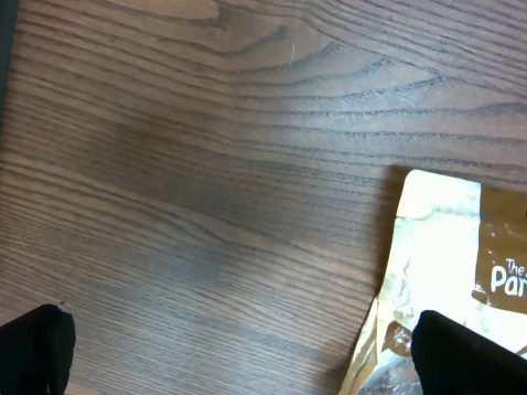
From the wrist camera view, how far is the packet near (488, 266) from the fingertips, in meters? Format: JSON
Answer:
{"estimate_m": 0.173}
